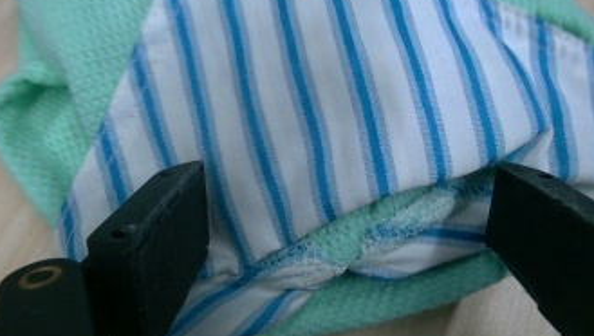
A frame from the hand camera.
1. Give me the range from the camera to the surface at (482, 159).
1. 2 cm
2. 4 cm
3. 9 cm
3.
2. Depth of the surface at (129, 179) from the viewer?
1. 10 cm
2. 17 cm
1.
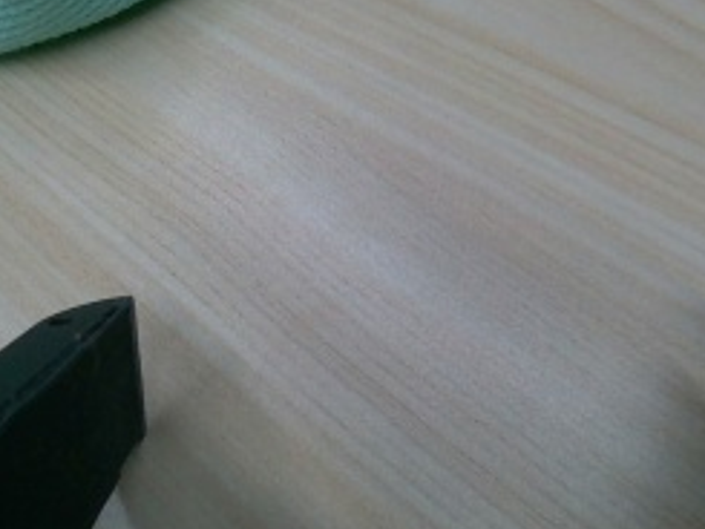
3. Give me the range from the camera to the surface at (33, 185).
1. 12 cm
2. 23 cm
1.
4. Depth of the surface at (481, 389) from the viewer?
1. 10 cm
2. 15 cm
1.
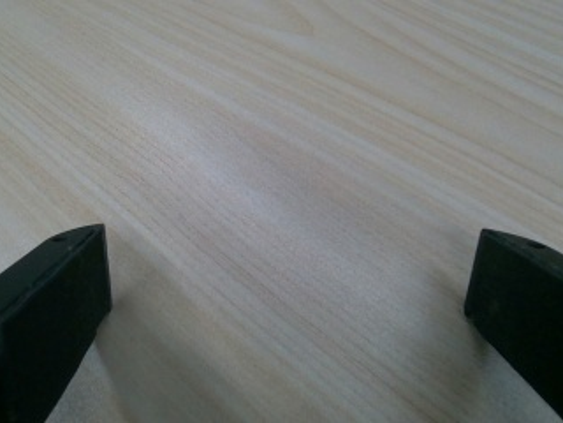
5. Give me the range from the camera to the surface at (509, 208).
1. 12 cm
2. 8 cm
1.
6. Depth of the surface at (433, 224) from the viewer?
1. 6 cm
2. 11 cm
2.
